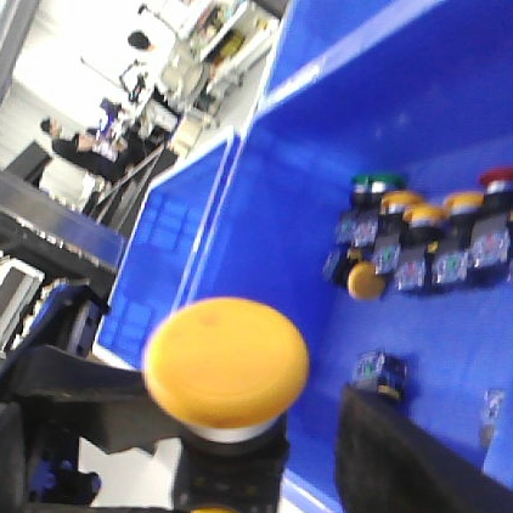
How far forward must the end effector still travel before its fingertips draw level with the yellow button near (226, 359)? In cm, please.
Around 2.5 centimeters
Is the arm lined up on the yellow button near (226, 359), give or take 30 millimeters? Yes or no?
Yes
